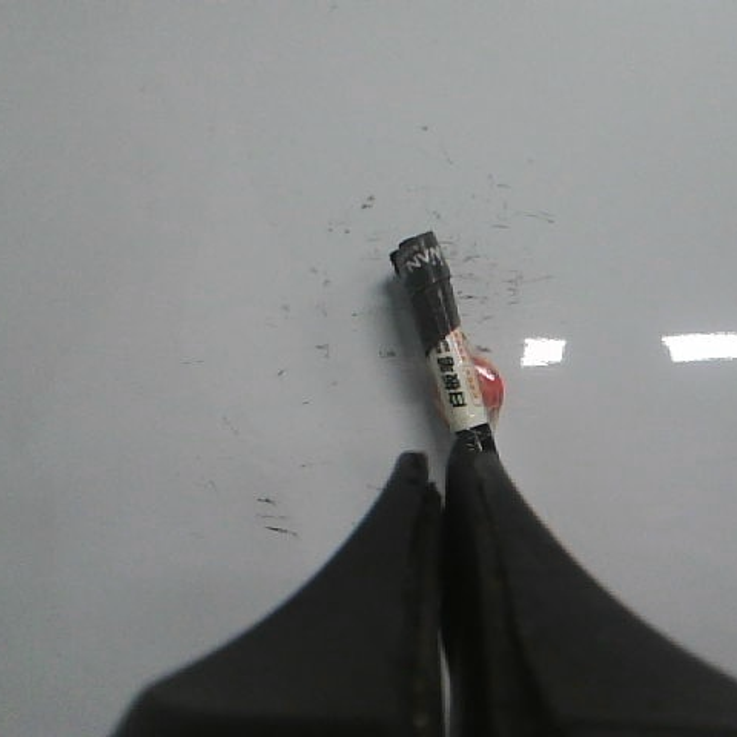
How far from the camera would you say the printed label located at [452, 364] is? Maybe 29.3cm.
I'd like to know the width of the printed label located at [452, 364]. Roughly 1.6cm.
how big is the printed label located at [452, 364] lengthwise It measures roughly 3.6cm.
